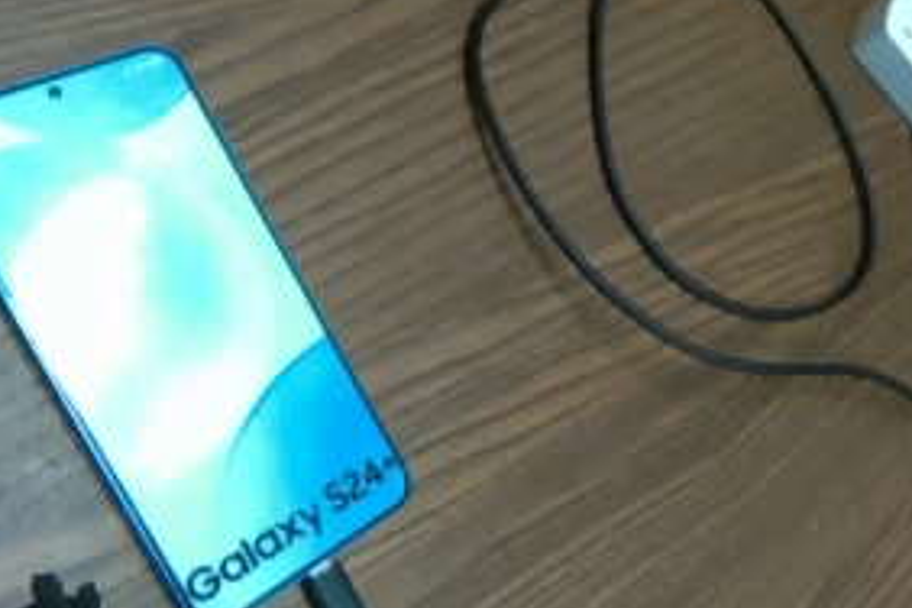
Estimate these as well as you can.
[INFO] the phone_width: 7.3cm
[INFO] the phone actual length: 15.6cm
